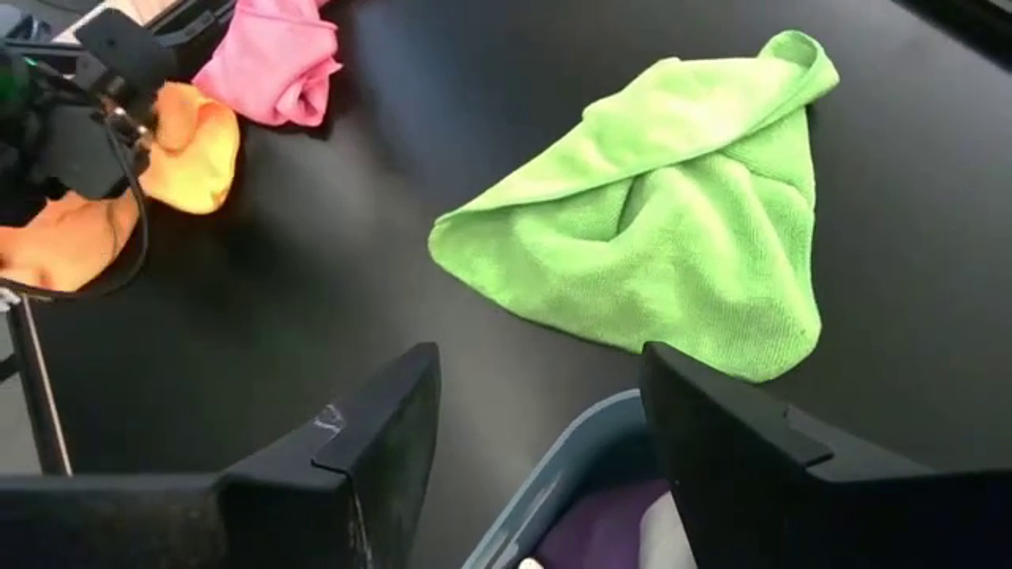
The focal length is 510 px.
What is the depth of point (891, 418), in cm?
28.5
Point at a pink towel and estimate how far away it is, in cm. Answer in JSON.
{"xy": [264, 73], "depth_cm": 43.8}
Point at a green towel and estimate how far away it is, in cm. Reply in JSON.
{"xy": [634, 242], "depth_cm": 30.7}
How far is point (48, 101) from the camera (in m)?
0.35
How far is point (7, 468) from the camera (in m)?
0.41
